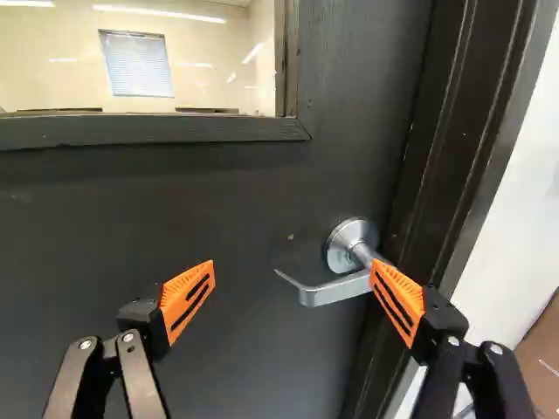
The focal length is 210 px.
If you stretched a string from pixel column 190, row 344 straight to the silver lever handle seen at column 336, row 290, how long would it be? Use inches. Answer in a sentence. Pixel column 190, row 344 and the silver lever handle seen at column 336, row 290 are 7.5in apart.
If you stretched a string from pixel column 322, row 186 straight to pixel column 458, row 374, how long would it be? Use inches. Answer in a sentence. Pixel column 322, row 186 and pixel column 458, row 374 are 7.5in apart.
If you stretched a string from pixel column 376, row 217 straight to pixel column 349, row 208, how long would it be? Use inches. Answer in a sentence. Pixel column 376, row 217 and pixel column 349, row 208 are 2.0in apart.
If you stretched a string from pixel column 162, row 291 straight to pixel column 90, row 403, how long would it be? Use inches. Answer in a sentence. Pixel column 162, row 291 and pixel column 90, row 403 are 2.3in apart.
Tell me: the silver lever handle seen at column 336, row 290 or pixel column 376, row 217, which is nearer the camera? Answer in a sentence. From the camera's viewpoint, the closer of the silver lever handle seen at column 336, row 290 and pixel column 376, row 217 is the silver lever handle seen at column 336, row 290.
